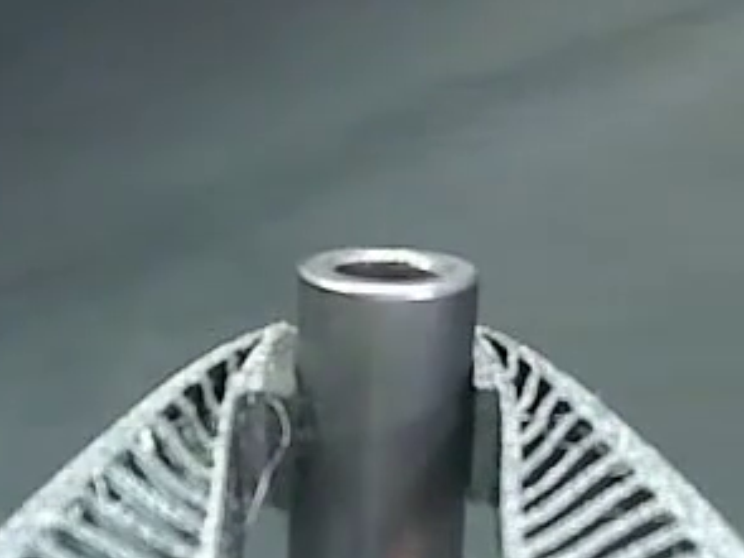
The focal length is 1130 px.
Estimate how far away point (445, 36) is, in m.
0.318
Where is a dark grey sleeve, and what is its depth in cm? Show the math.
Pixel: (379, 425)
Edge pixels: (296, 431), (469, 439)
Apparent size = √((469 - 296)² + (439 - 431)²) = 173 px
True size ≈ 1.9 cm
Distance from the camera = focal length × true size / apparent size = 1130 × 1.9 / 173 = 12.4 cm
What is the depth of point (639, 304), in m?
0.272
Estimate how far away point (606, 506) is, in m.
0.101
